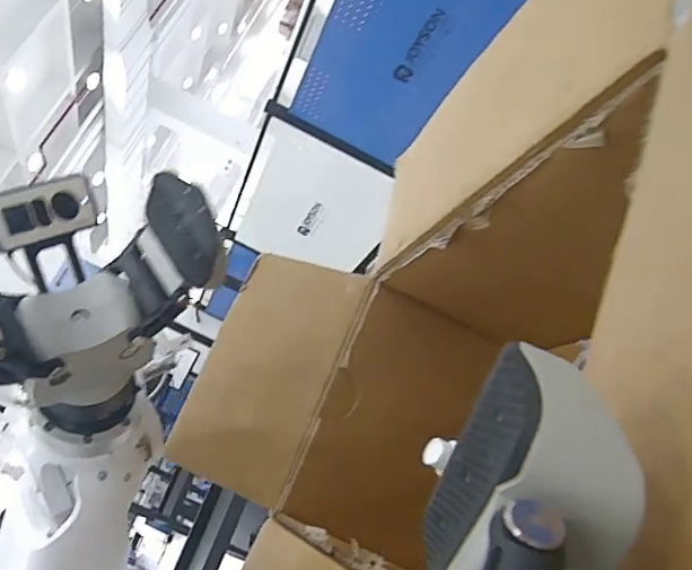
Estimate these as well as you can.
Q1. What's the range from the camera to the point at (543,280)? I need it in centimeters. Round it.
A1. Somewhere near 43 cm.

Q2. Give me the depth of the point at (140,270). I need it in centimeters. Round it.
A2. 27 cm or so.

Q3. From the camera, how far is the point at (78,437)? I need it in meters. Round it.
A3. Maybe 0.30 m.

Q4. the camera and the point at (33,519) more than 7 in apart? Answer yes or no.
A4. yes

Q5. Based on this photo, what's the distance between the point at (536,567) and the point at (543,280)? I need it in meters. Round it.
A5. Close to 0.38 m.

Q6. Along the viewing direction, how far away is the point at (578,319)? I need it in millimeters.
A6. The point at (578,319) sits about 465 mm away.

